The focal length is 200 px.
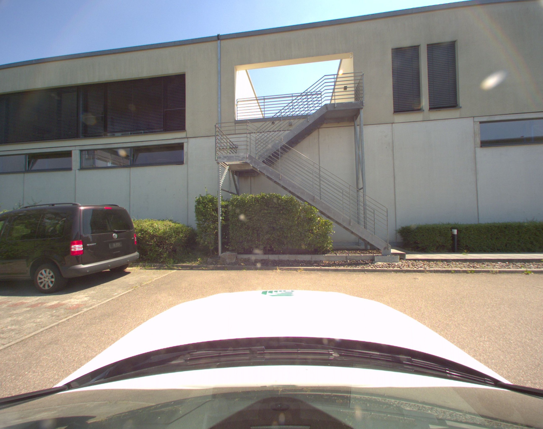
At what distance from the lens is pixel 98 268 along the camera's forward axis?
447 cm

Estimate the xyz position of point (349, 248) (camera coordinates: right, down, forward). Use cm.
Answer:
(265, 124, 725)

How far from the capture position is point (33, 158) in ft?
37.3

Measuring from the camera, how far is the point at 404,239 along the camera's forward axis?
746 cm

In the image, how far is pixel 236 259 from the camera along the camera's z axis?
628 centimetres

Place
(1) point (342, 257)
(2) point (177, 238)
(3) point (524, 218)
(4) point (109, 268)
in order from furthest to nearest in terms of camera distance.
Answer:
(3) point (524, 218)
(2) point (177, 238)
(1) point (342, 257)
(4) point (109, 268)

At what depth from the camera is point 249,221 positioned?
20.6ft

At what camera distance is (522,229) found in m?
6.31

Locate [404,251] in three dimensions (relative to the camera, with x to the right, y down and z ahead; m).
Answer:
(4.37, 1.27, 6.87)

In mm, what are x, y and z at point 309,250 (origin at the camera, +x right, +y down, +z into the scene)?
(1057, 1129, 6239)

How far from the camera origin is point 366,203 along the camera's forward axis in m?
7.06

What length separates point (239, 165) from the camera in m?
7.51

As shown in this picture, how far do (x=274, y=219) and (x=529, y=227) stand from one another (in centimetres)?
787

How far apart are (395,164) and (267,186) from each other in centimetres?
514

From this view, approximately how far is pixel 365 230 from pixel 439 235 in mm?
2311

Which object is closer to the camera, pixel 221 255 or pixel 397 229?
pixel 221 255

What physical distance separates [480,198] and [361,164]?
471 cm

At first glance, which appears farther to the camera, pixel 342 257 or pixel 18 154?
pixel 18 154

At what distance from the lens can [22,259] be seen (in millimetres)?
4301

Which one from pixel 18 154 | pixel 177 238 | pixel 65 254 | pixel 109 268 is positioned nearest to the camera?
pixel 65 254

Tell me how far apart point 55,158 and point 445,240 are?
1770 centimetres

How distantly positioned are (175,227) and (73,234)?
8.99 ft

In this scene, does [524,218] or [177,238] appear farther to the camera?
[524,218]
